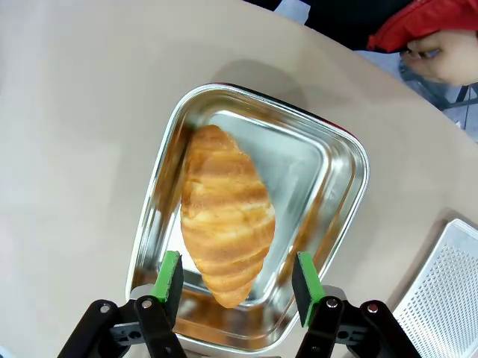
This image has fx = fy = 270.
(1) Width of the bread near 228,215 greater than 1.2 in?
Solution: Yes
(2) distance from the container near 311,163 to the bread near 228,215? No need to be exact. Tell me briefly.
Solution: Somewhere around 3 in.
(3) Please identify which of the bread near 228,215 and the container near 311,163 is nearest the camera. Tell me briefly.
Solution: the bread
